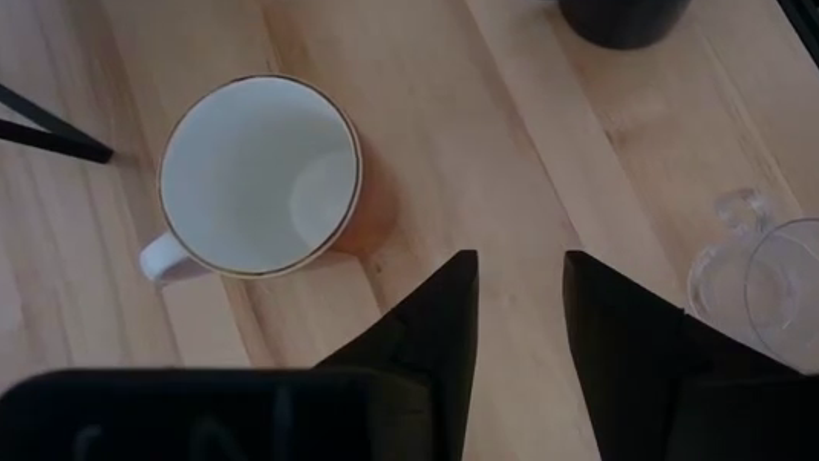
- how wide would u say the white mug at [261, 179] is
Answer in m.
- approximately 0.094 m
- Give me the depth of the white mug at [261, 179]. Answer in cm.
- approximately 22.9 cm
